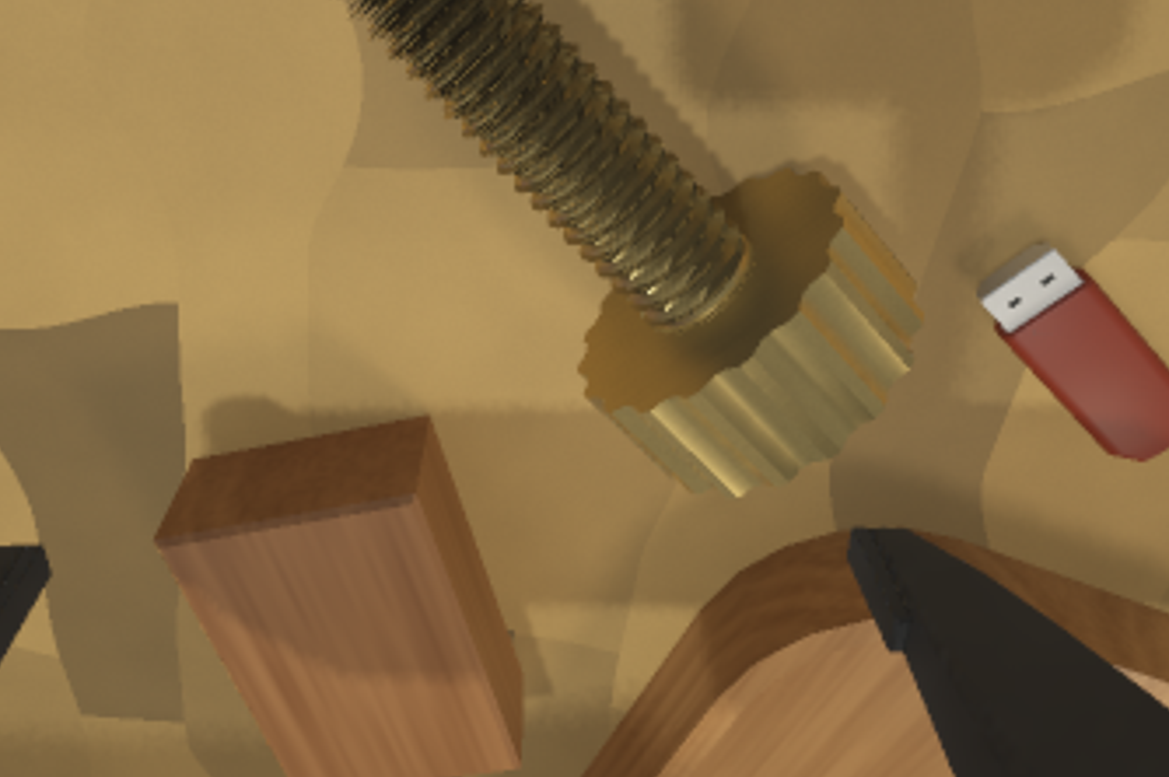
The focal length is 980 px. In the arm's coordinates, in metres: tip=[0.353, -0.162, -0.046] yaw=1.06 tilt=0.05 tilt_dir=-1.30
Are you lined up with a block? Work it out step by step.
Block: pixel (351, 607)
Where the gripper would land: (473, 342)
Gap right in the image: about -0.023 m
Gap up in the image: about -0.041 m
Image right, in the arm's axes = (cos(yaw), sin(yaw)) = (cos(1.06), sin(1.06)) = (0.489, 0.872)
Image up, in the arm's axes = (-sin(yaw), cos(yaw)) = (-0.872, 0.489)
Move = gap right * image right + gap up * image up = -0.023 * (0.489, 0.872) + (-0.041) * (-0.872, 0.489) = (0.025, -0.040) m
New position = tip + move = (0.353, -0.162) + (0.025, -0.040) = (0.378, -0.202) m
Distance to move = sqrt(0.025^2 + (-0.040)^2) = 0.047 m
Lined up (within 0.02 m)? 0.047 >= 0.02, so no
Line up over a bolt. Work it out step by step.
Bolt: pixel (719, 302)
Where the gripper would land: (473, 342)
Gap right in the image: about 0.038 m
Gap up in the image: about 0.028 m
Image right, in the arm's axes = (cos(yaw), sin(yaw)) = (cos(1.06), sin(1.06)) = (0.489, 0.872)
Image up, in the arm's axes = (-sin(yaw), cos(yaw)) = (-0.872, 0.489)
Move = gap right * image right + gap up * image up = 0.038 * (0.489, 0.872) + 0.028 * (-0.872, 0.489) = (-0.006, 0.047) m
New position = tip + move = (0.353, -0.162) + (-0.006, 0.047) = (0.347, -0.115) m
Distance to move = sqrt((-0.006)^2 + 0.047^2) = 0.047 m
Lined up to begin with (within 0.02 m)? 0.047 >= 0.02, so no
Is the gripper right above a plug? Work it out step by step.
Plug: pixel (1090, 355)
Where the gripper would land: (473, 342)
Gap right in the image: about 0.107 m
Gap up in the image: about 0.003 m
Image right, in the arm's axes = (cos(yaw), sin(yaw)) = (cos(1.06), sin(1.06)) = (0.489, 0.872)
Image up, in the arm's axes = (-sin(yaw), cos(yaw)) = (-0.872, 0.489)
Move = gap right * image right + gap up * image up = 0.107 * (0.489, 0.872) + 0.003 * (-0.872, 0.489) = (0.050, 0.095) m
New position = tip + move = (0.353, -0.162) + (0.050, 0.095) = (0.403, -0.067) m
Distance to move = sqrt(0.050^2 + 0.095^2) = 0.107 m
Lined up (within 0.02 m)? 0.107 >= 0.02, so no
